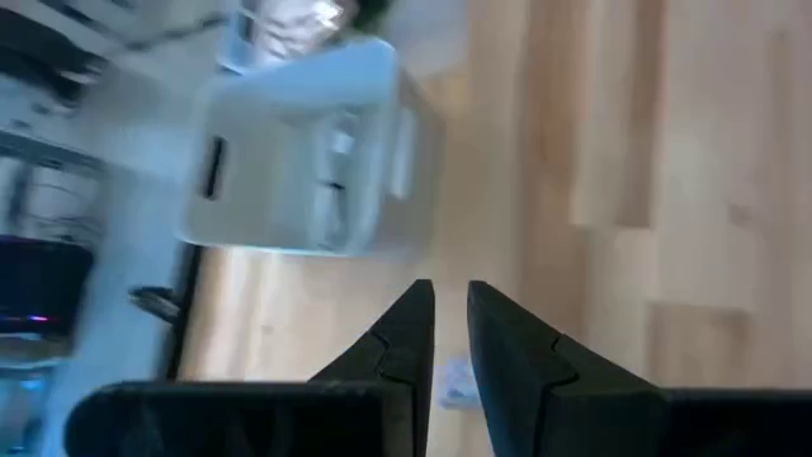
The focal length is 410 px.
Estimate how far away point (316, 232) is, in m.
0.35
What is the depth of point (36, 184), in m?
2.48
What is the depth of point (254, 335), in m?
0.38
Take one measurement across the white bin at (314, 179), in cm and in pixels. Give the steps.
Real size ~ 16.1 cm
Opposite edges: (304, 252), (322, 54)
Apparent size = sqrt((322 - 304)**2 + (252 - 54)**2) = 199 px
